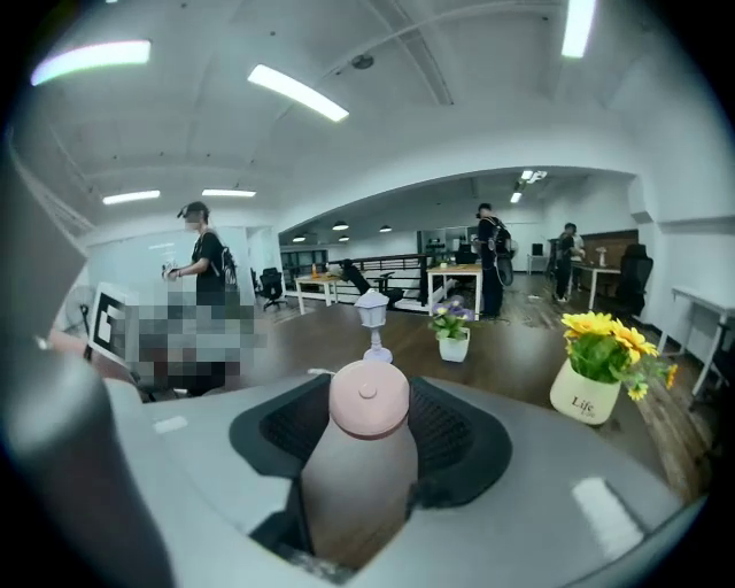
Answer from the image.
If you stretched a string from the pink tape measure located at (369, 402) straight to the spot at pixel (485, 288), how long would it be (cm)?
A straight line from the pink tape measure located at (369, 402) to the spot at pixel (485, 288) would be 260.9 cm long.
Tell me the distance from the viewpoint to the spot at pixel (472, 284). (in cm)
The camera depth at the spot at pixel (472, 284) is 351.6 cm.
Is the pink tape measure located at (369, 402) nearer the camera than the spot at pixel (402, 136), or is it the reverse?
Between the pink tape measure located at (369, 402) and the spot at pixel (402, 136), the lens is nearest to the pink tape measure located at (369, 402).
depth from camera for the spot at pixel (262, 405)
(in cm)
The distance from the camera to the spot at pixel (262, 405) is 4.8 cm.
How far back from the lens is the spot at pixel (326, 430) (cm)?
The camera is separated from the spot at pixel (326, 430) by 23.7 cm.
How far is the spot at pixel (262, 405) from the spot at pixel (472, 284) (cm)?
The real-world distance between the spot at pixel (262, 405) and the spot at pixel (472, 284) is approximately 416.7 cm.
In this picture, how far from the camera is the spot at pixel (240, 335) (cm)?
Relative to the camera, the spot at pixel (240, 335) sits at a depth of 16.2 cm.
